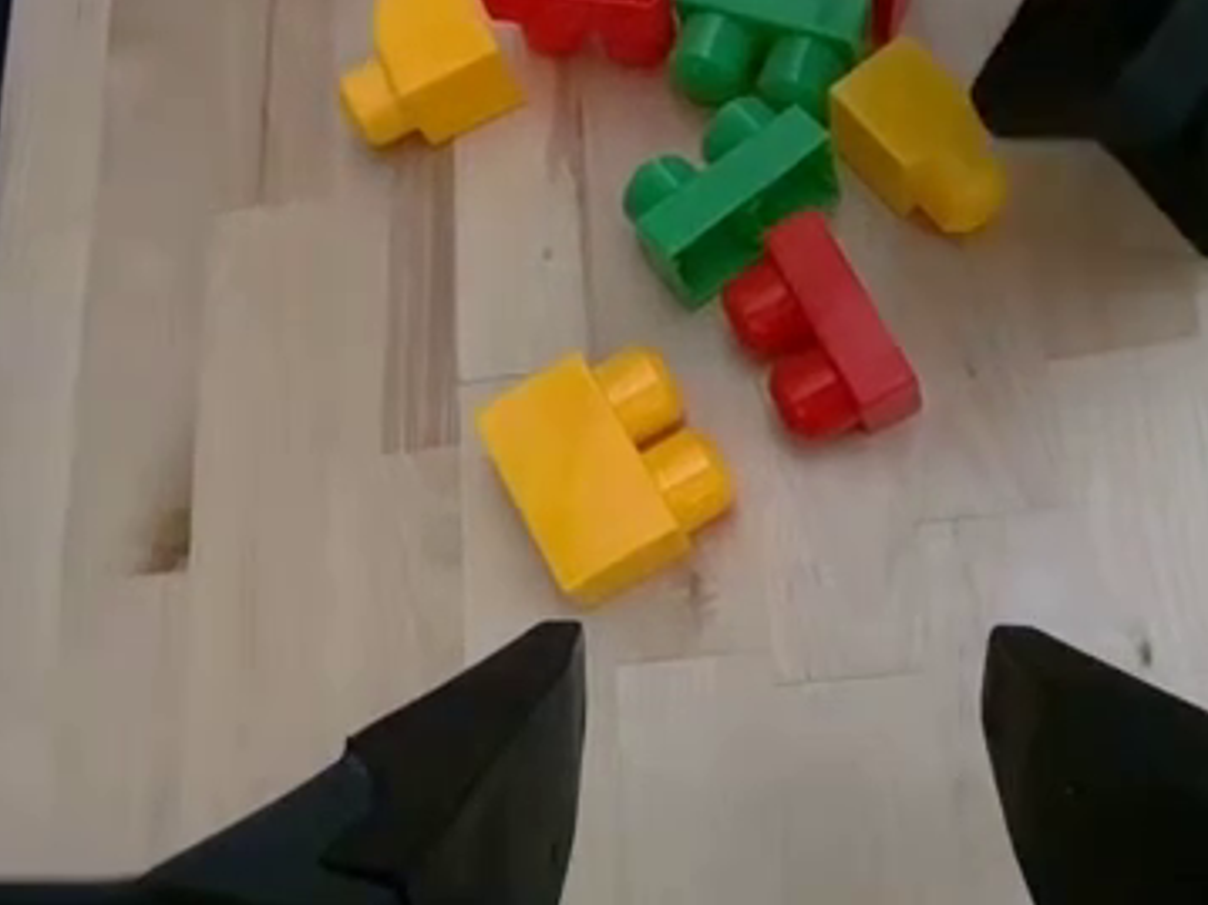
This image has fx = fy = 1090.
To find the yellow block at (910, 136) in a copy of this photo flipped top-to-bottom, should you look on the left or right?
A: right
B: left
A

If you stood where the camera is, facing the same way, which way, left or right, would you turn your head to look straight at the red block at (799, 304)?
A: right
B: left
A

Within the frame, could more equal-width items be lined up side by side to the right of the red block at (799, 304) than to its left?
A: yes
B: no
B

